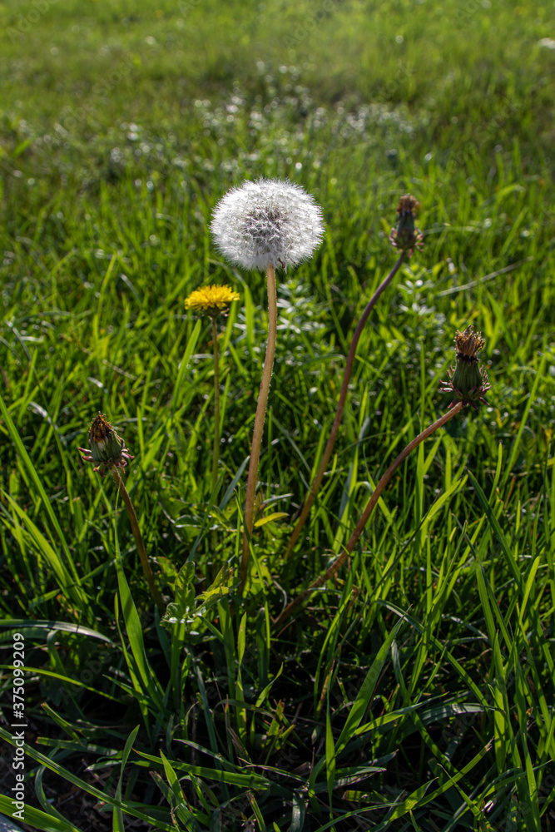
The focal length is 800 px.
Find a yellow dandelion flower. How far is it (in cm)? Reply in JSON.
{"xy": [211, 299], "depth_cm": 38.5}
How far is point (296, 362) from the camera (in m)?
0.508
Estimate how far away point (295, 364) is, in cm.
50.8
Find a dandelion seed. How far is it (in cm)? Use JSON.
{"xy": [267, 225], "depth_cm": 32.1}
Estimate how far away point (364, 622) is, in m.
0.371
